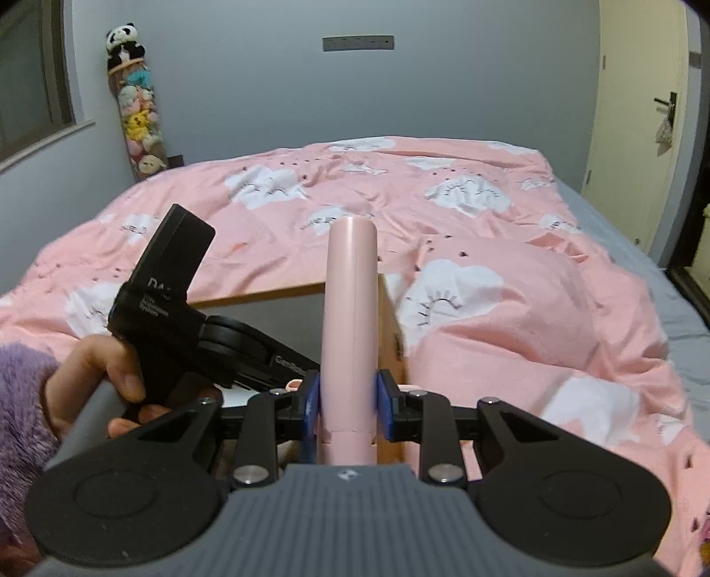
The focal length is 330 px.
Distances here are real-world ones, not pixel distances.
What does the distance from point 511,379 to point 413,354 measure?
10.5 cm

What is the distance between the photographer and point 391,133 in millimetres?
1905

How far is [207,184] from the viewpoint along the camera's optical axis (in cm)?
79.7

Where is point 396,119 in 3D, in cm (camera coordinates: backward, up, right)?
(-184.6, 111.7, 29.2)

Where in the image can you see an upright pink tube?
(353, 320)

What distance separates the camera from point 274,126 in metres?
1.89

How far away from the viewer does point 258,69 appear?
1.65 metres

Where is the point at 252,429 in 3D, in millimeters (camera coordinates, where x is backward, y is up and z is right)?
(-74, -32, -24)

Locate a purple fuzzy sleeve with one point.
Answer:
(27,391)

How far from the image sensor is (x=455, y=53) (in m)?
1.54

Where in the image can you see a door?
(644, 133)

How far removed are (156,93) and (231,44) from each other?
2.081 ft

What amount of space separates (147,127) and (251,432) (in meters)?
2.42

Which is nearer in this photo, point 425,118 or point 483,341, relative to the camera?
point 483,341

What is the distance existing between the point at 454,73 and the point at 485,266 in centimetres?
188.0

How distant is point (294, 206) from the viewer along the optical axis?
30.92 inches

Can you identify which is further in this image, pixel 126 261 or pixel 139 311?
pixel 126 261

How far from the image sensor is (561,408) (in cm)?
25.0

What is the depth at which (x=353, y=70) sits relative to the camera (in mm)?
1666

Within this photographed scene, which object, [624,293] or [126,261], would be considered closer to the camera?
[624,293]

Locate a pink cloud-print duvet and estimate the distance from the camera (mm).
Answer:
(488, 249), 422 mm
